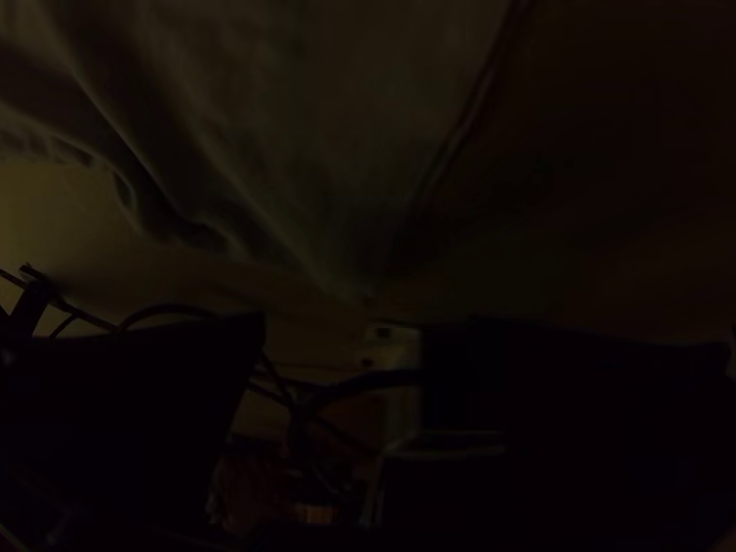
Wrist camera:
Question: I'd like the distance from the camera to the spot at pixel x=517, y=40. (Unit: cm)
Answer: Around 7.0 centimetres.

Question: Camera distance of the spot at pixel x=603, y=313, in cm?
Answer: Somewhere near 16.4 centimetres.

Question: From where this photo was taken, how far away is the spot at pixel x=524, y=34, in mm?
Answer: I'd estimate 68 millimetres.

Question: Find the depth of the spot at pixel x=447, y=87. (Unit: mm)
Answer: Roughly 84 millimetres from the viewpoint.

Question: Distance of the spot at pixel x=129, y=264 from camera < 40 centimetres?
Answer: yes

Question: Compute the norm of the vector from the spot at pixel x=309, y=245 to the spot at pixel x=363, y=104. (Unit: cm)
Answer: Straight line: 6.2 centimetres.

